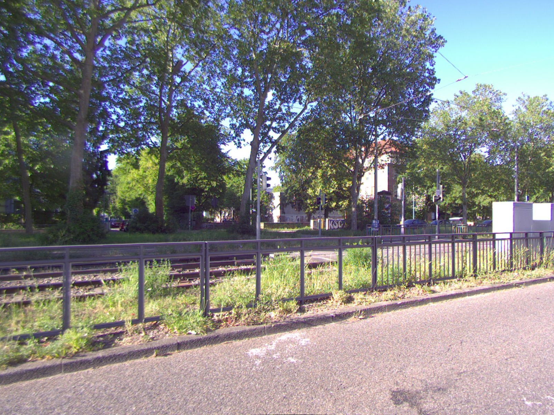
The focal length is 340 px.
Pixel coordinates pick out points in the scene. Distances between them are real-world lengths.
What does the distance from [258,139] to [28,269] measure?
64.1 feet

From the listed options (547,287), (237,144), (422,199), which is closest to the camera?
(547,287)

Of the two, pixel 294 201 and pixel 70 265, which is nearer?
pixel 70 265

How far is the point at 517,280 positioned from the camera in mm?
6763

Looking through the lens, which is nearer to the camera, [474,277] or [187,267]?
[474,277]

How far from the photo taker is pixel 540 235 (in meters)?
8.08

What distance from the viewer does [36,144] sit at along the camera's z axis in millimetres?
30804

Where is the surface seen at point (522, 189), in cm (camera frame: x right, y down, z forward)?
(3709, -264, 4956)

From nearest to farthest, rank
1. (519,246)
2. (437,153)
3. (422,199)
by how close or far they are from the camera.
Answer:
(519,246), (437,153), (422,199)

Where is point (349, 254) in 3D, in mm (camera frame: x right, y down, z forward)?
(1503, 933, 6958)

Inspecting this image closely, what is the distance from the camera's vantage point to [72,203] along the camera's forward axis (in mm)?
17971

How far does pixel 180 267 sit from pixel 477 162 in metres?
46.8

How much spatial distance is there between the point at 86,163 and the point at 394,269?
149ft

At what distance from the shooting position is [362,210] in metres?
32.1

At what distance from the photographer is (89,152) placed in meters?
43.0

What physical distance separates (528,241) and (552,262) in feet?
2.28

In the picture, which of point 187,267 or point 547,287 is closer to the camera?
point 547,287

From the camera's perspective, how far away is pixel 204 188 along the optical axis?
43778 mm

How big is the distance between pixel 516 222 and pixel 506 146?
48857mm

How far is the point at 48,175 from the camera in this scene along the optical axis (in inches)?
1265

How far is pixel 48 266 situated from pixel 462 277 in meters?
10.0

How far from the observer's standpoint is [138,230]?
2217 centimetres

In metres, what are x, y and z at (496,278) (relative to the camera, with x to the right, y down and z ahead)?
(4.46, 1.40, 6.69)
